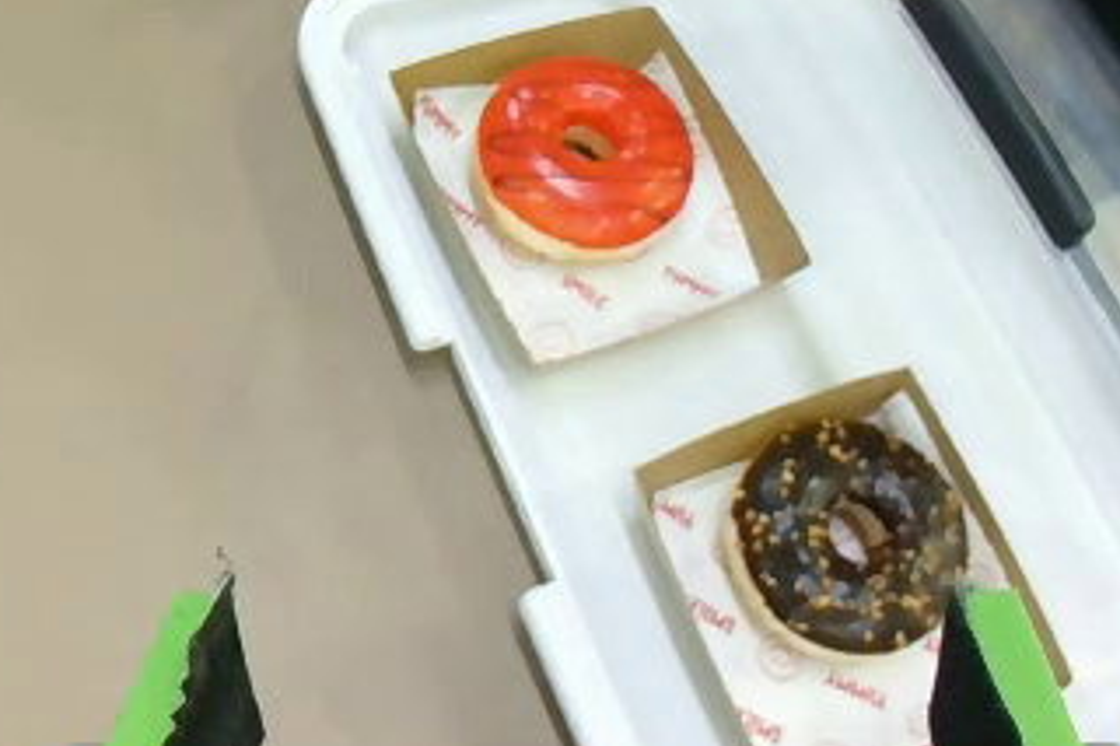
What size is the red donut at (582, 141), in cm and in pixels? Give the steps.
Physical size: about 8.7 cm
Opposite edges: (477, 157), (691, 157)
Size in the image = 691 - 477 = 214 px
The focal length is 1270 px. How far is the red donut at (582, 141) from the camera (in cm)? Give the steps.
Depth = focal length * physical size / size in the image = 1270 * 8.7 / 214 = 51.6 cm
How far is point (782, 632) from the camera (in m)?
0.437
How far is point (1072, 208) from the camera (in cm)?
32.9
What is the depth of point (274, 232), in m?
0.500
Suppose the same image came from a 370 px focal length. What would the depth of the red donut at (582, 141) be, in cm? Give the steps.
Depth = focal length * physical size / size in the image = 370 * 8.7 / 214 = 15.0 cm
